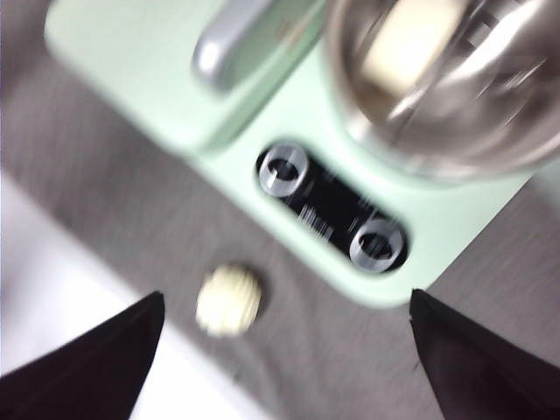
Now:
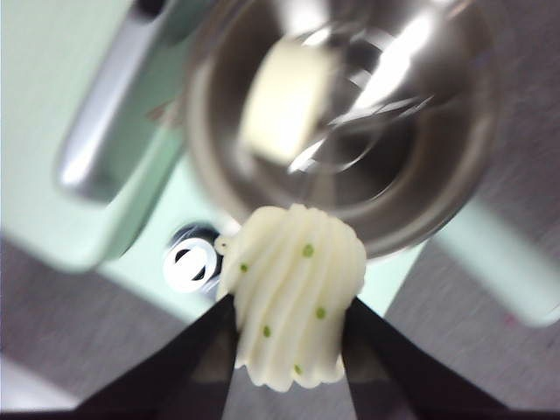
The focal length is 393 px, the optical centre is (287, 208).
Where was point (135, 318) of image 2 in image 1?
[199, 225]
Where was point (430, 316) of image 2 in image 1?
[483, 286]
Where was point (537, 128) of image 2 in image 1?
out of view
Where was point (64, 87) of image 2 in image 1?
out of view
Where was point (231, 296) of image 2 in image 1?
on the gripper
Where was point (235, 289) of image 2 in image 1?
moved
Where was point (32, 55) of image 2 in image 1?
out of view
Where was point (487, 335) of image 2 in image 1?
[535, 317]
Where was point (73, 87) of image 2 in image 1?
out of view
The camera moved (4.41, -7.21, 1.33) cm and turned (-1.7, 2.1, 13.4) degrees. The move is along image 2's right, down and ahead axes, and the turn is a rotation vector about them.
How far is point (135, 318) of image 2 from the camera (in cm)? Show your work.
In image 1: (199, 225)
Lens distortion: small
Without the rotation = (199, 225) rotated by (1.7, -2.1, -13.4) degrees = (189, 235)
Parallax in y = 235 - 318 = -83 px
Pixels from centre = 235 - 208 = 27 px
Depth = (focal length * move down - pixels from centre * move ahead) / parallax = (393 * (-7.21) - 27 * 1.33) / (-83) = (-2833.53 - 35.91) / (-83) = -2869.44 / (-83) = 34.6 cm
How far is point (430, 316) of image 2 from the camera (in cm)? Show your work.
In image 1: (483, 286)
Lens distortion: small
Without the rotation = (483, 286) rotated by (1.7, -2.1, -13.4) degrees = (476, 228)
Parallax in y = 228 - 316 = -88 px
Pixels from centre = 228 - 208 = 20 px
Depth = (focal length * move down - pixels from centre * move ahead) / parallax = (393 * (-7.21) - 20 * 1.33) / (-88) = (-2833.53 - 26.6) / (-88) = -2860.13 / (-88) = 32.5 cm
